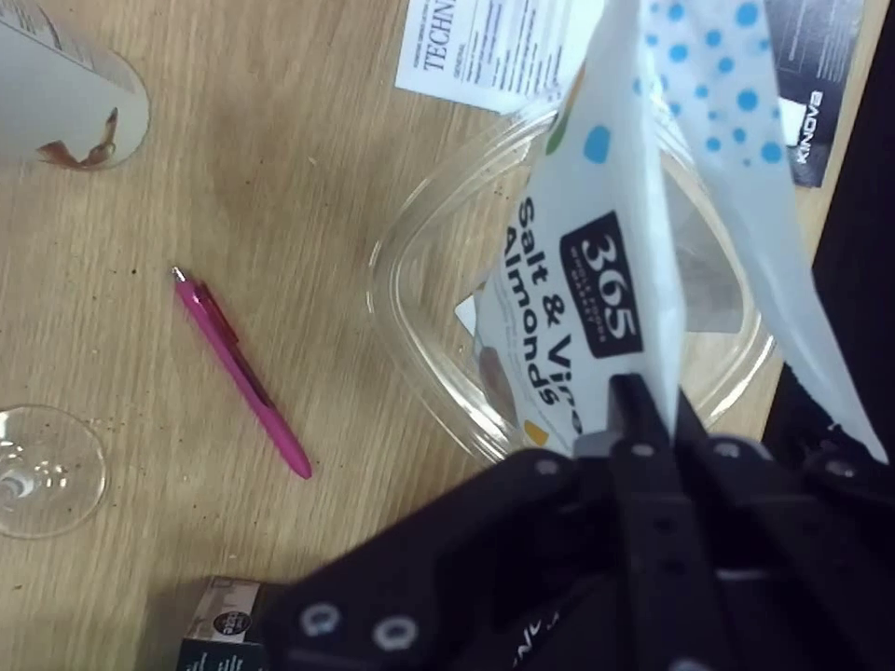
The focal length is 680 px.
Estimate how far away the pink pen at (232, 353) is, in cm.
37.9
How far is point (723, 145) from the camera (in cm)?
13.9
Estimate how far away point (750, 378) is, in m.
0.441
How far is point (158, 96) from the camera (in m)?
0.361
